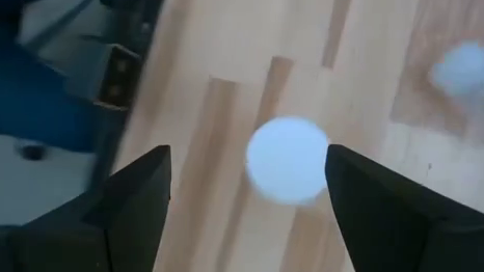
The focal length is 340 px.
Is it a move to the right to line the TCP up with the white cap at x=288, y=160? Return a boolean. true
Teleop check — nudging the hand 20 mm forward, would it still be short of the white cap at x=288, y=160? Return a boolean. true
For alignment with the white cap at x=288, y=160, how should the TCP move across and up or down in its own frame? right: 24 mm / down: 27 mm
